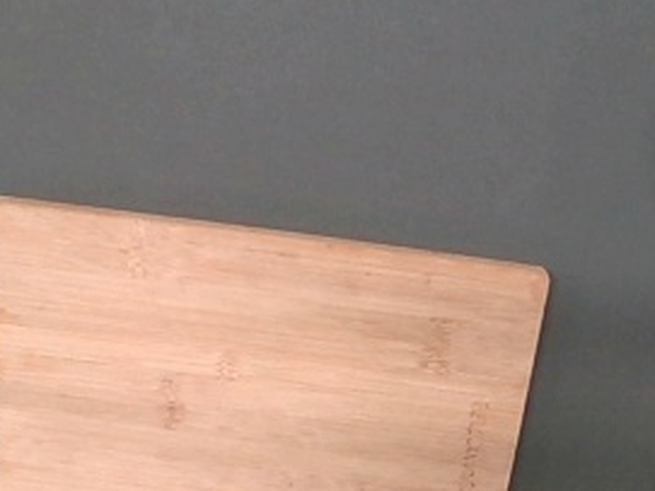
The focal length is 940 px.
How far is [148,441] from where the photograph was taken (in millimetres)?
577

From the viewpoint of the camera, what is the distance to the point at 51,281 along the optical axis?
1.830ft

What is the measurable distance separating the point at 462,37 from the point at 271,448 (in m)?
0.27

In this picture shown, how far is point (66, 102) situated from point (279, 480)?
25.8cm

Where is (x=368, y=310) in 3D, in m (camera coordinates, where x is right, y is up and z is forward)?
(0.024, -0.039, 0.550)

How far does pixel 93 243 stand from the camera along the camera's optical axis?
551mm

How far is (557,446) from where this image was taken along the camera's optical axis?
57.3cm

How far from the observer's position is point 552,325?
557 millimetres

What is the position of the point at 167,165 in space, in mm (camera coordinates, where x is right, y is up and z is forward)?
(-92, 45, 550)

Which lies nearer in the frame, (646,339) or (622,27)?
(622,27)

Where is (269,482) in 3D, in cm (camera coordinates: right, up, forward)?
(-3.7, -14.9, 57.8)

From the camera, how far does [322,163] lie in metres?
0.54

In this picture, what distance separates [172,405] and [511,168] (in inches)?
9.70

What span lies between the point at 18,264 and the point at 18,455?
0.411ft

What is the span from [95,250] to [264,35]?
157mm

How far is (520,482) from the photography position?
0.58 m

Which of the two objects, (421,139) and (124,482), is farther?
(124,482)

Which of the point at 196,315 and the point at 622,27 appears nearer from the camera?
the point at 622,27

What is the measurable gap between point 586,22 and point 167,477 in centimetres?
36.4

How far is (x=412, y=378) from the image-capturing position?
0.56 m

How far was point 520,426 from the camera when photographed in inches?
22.10
